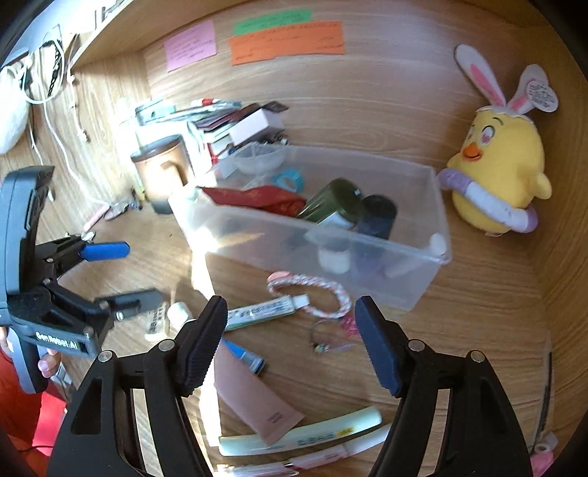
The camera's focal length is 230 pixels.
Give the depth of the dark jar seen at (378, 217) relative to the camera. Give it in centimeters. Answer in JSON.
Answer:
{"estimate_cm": 13.6}
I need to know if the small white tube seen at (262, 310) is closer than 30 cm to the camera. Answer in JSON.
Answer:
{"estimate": true}
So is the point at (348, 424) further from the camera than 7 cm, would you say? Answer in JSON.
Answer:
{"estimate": true}
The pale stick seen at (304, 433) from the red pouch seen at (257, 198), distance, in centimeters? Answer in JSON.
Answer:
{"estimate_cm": 22.2}
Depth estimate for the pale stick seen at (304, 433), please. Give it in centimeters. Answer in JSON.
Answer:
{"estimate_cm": 10.6}
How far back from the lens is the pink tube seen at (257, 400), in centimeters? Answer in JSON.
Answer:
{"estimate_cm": 12.3}
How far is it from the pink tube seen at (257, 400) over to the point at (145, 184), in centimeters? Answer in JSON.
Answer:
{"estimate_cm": 33.1}
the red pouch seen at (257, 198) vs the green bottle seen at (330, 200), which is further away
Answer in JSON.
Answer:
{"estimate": "red pouch"}
